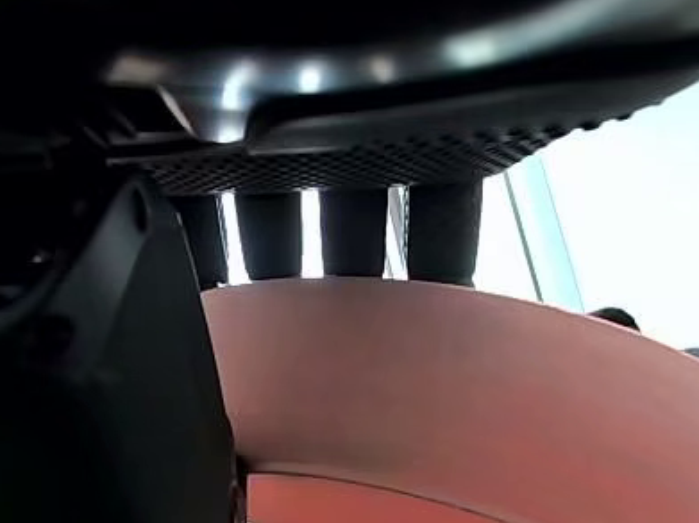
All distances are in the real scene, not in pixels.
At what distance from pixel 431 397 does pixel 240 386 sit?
3.4cm

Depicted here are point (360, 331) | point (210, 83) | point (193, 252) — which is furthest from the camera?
point (193, 252)

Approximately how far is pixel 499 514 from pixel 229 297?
0.213 ft

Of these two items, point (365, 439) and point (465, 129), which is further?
point (365, 439)

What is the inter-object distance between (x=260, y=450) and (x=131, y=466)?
0.04 m

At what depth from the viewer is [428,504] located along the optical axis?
6.96 inches

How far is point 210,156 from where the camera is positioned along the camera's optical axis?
6.6 cm

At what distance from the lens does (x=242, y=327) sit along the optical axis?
102 mm

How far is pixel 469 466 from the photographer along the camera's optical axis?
0.295 feet

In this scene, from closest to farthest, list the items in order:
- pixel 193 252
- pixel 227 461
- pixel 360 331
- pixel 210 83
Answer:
pixel 210 83
pixel 227 461
pixel 360 331
pixel 193 252

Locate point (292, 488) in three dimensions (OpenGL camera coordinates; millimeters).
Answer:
(-20, -79, -178)

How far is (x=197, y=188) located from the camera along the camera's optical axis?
0.08 meters

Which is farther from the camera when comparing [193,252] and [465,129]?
[193,252]

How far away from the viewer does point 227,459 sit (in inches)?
3.04

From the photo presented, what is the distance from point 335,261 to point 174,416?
0.07 m

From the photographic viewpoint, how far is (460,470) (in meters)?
0.09

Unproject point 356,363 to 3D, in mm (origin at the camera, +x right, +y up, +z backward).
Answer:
(1, -18, -95)

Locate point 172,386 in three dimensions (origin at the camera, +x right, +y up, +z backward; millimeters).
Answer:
(-20, -14, -58)

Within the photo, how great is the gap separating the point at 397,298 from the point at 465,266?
0.03 meters

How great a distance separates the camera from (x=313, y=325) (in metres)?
0.10

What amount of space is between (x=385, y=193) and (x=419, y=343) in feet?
0.14

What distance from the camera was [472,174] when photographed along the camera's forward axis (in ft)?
0.30
